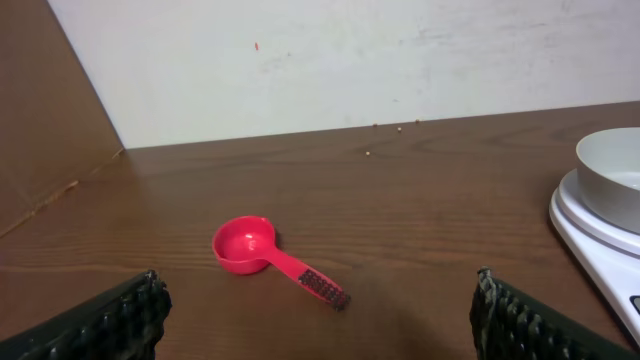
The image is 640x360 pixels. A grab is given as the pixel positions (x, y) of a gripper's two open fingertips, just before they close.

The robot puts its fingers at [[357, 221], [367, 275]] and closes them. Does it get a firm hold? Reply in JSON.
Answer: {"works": false, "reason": "misses"}

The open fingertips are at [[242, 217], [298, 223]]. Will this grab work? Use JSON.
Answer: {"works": false, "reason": "misses"}

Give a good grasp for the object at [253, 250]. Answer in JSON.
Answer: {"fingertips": [[222, 286], [279, 230]]}

